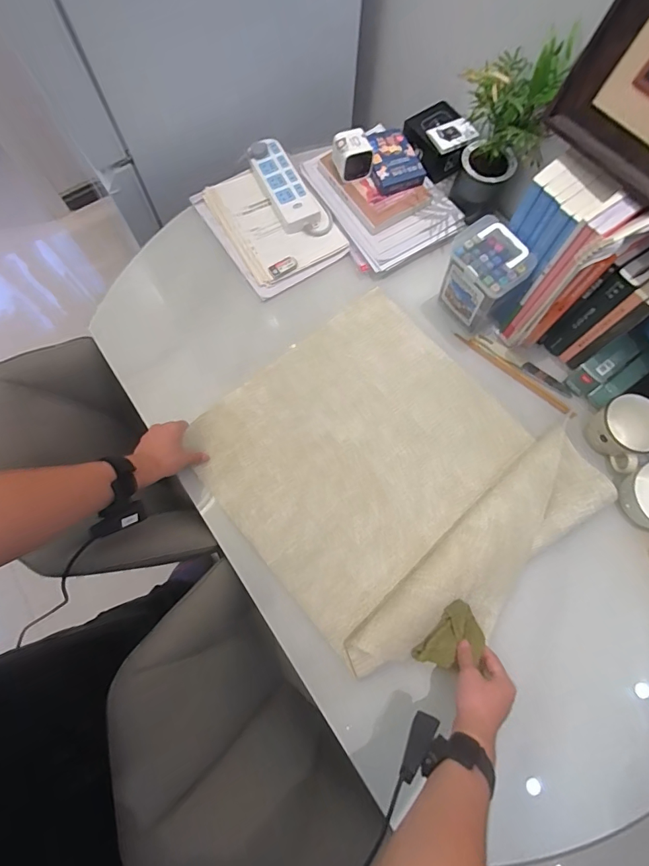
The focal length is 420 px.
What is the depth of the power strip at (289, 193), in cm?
88.8
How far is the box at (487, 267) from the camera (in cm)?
75.3
